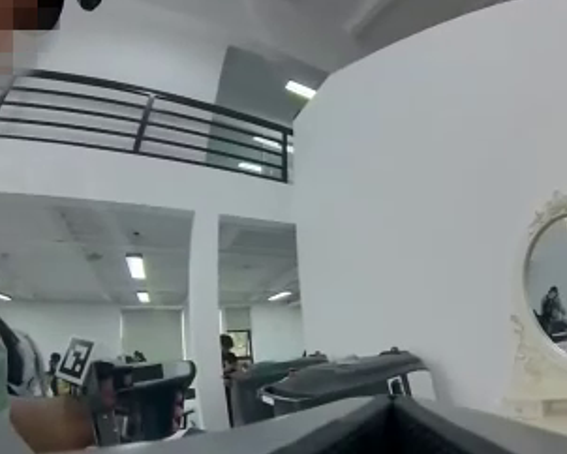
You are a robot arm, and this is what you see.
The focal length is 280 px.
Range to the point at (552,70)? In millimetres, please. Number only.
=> 823
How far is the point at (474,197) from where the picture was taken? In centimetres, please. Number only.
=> 114.4
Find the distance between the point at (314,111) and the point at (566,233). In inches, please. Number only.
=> 107.3
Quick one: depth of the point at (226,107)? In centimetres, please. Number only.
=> 360.5
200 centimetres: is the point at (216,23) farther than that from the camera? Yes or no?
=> yes
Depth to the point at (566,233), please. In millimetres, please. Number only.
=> 733
